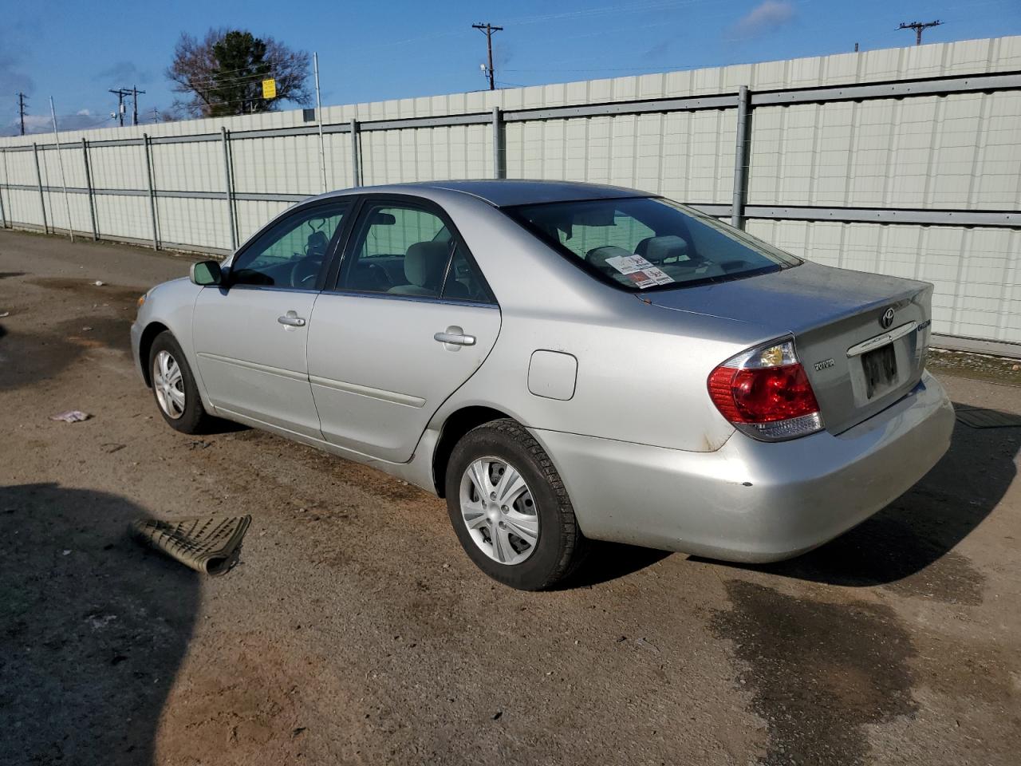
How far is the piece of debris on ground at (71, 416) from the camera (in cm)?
604.3
